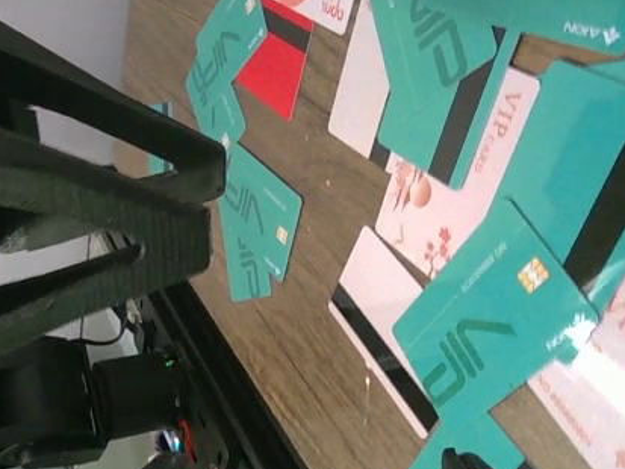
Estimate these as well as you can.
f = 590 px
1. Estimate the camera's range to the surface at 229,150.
390 mm
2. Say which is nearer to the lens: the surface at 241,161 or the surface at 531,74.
the surface at 531,74
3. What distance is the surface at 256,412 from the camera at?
383 mm
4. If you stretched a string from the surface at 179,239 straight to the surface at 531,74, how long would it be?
136 mm
